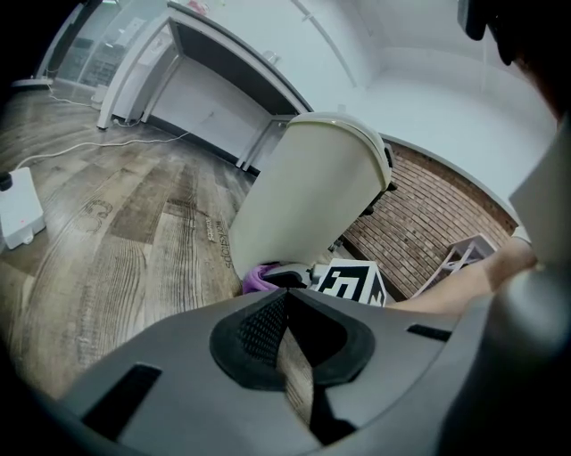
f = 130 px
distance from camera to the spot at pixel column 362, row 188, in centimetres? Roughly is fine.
Looks like 22 centimetres.
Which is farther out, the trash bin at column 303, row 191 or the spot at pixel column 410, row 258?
The spot at pixel column 410, row 258.
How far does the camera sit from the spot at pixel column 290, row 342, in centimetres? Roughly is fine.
That's 23 centimetres.
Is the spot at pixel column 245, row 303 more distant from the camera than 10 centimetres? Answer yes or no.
no
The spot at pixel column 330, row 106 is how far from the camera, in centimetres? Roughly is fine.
Close to 150 centimetres.
